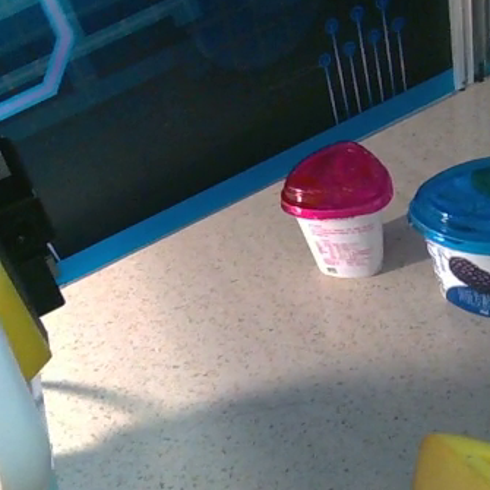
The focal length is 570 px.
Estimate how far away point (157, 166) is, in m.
0.759
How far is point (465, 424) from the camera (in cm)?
41.7
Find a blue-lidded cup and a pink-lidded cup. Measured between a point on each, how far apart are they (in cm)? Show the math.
Blue-lidded cup: pixel (481, 211), depth ≈ 42.5 cm
Pink-lidded cup: pixel (338, 192), depth ≈ 50.6 cm
Difference across the image ≈ 8.9 cm
Depth difference = 50.6 - 42.5 = 8.1 cm
Total distance = sqrt(difference across the image^2 + depth difference^2) = sqrt(8.9^2 + 8.1^2) = 12.0 cm
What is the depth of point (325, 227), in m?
0.516
